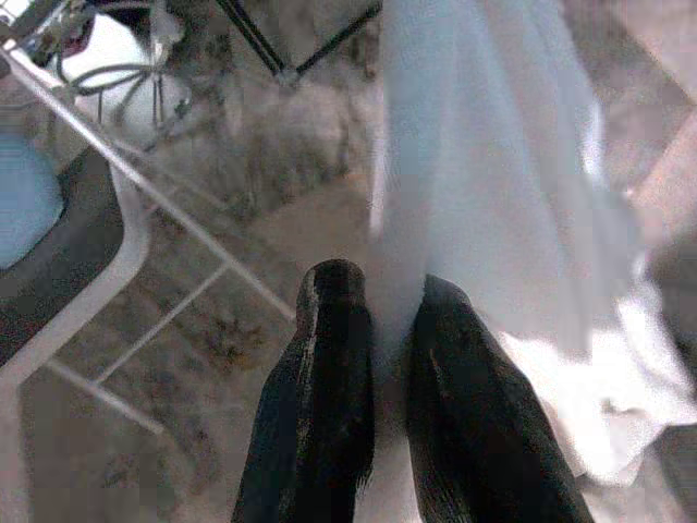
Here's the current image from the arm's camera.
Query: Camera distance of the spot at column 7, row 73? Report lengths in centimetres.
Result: Roughly 64.1 cm
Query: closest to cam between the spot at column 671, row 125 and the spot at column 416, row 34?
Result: The spot at column 416, row 34
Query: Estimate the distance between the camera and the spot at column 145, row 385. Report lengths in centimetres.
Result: Roughly 99.8 cm
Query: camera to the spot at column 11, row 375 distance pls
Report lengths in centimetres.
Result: Roughly 61.9 cm
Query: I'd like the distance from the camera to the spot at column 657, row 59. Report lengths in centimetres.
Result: Roughly 81.2 cm
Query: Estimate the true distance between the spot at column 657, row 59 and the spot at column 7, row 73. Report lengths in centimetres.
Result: Roughly 109.9 cm
